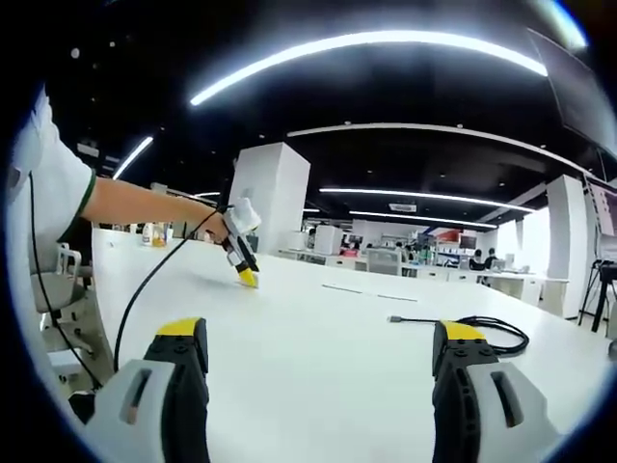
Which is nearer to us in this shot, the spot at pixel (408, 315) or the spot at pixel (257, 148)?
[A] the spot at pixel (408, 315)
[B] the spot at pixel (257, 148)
[A] the spot at pixel (408, 315)
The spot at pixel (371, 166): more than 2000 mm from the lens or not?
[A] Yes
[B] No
[A] Yes
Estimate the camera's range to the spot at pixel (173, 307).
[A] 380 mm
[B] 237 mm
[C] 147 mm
[B] 237 mm
